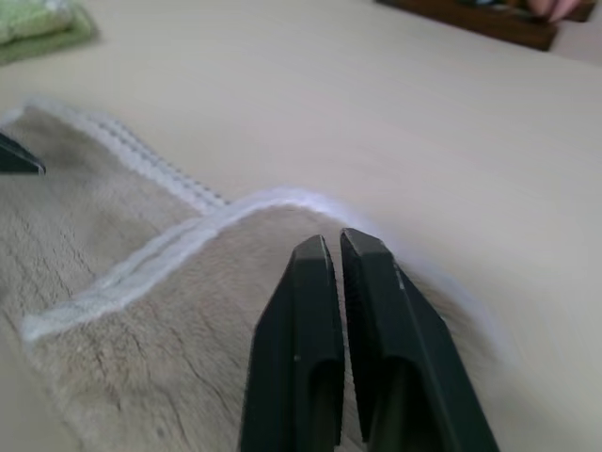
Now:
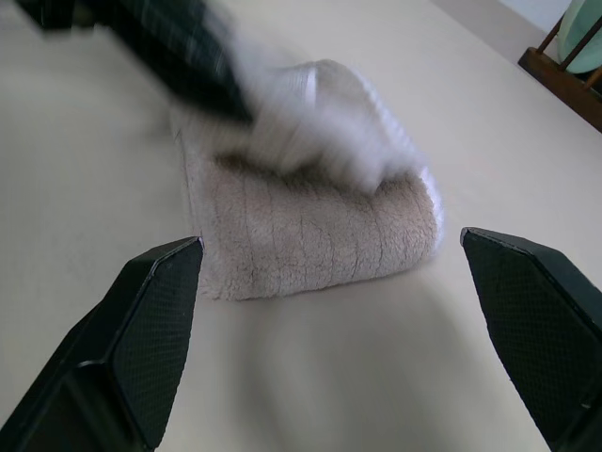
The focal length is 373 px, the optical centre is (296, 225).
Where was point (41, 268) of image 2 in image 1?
out of view
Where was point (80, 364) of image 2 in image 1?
on the gripper
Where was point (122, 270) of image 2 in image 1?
on the gripper
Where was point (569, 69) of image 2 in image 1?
out of view
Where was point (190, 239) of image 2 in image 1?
on the gripper
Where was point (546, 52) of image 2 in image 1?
out of view
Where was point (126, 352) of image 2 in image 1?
on the gripper
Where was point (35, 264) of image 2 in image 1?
out of view
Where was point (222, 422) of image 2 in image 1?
out of view
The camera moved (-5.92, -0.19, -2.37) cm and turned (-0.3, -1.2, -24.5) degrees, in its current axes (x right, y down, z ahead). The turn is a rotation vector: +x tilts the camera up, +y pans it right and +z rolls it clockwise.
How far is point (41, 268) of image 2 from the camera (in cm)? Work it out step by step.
Same point in image 1: out of view, so can't triangulate
Depth ≈ 14.7 cm
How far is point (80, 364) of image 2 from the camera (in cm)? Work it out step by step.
Same point in image 1: it moves with the camera, so can't triangulate
Depth ≈ 5.5 cm
